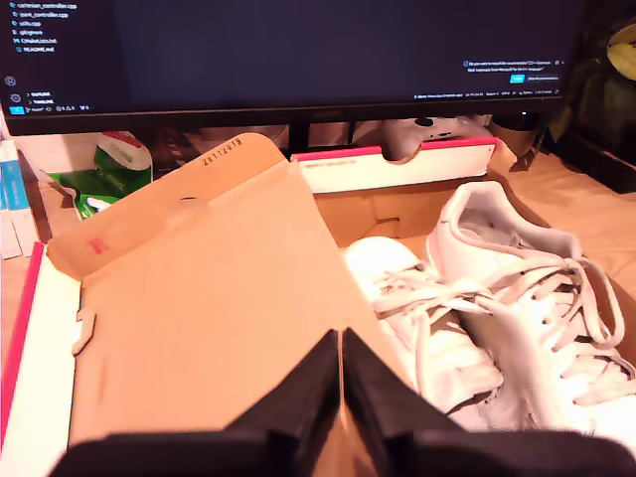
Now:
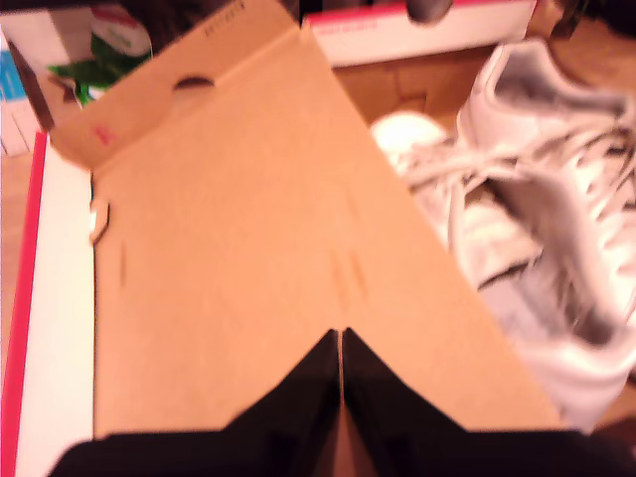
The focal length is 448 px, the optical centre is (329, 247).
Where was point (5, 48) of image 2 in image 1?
[14, 156]
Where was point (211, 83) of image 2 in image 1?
[204, 204]
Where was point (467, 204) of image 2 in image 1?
[433, 332]
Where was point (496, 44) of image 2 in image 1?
[460, 180]
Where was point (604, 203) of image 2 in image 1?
[558, 334]
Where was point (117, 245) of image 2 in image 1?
[99, 357]
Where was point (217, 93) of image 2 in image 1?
[209, 213]
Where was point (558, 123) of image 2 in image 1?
[514, 258]
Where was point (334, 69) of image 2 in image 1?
[316, 195]
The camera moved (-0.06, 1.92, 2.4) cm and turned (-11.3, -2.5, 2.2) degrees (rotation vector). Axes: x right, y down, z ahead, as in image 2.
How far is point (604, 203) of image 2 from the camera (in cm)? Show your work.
Same point in image 1: (558, 334)
Lens distortion: small
Corrected for the turn = (558, 334) rotated by (11.3, 2.5, -2.2) degrees = (581, 236)
Parallax in y = 236 - 203 = 33 px
Pixels from centre = 236 - 247 = -11 px
Depth = (focal length · move down - pixels from centre · move ahead) / parallax = (448 · 1.92 - (-11) · 2.4) / 33 = (860.16 - (-26.4)) / 33 = 886.56 / 33 = 26.9 cm
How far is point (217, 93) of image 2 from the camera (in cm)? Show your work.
Same point in image 1: (209, 213)
Lens distortion: small
Corrected for the turn = (209, 213) rotated by (11.3, 2.5, -2.2) degrees = (223, 127)
Parallax in y = 127 - 93 = 34 px
Pixels from centre = 127 - 247 = -120 px
Depth = (focal length · move down - pixels from centre · move ahead) / parallax = (448 · 1.92 - (-120) · 2.4) / 34 = (860.16 - (-288)) / 34 = 1148.16 / 34 = 33.8 cm
